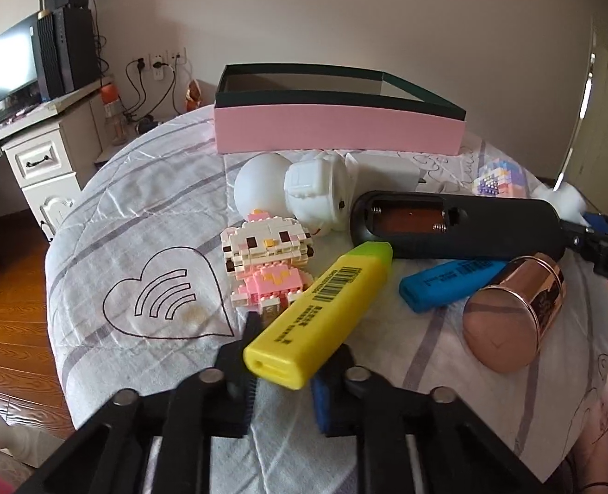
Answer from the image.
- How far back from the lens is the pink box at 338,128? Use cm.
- roughly 25.9 cm
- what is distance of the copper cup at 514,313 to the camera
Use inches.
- roughly 3.8 in
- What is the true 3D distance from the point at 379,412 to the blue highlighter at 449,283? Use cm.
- roughly 9.5 cm
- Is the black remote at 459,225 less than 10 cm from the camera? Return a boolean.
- false
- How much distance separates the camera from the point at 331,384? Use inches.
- roughly 3.0 in
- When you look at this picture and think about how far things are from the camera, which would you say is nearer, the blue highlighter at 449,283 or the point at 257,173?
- the blue highlighter at 449,283
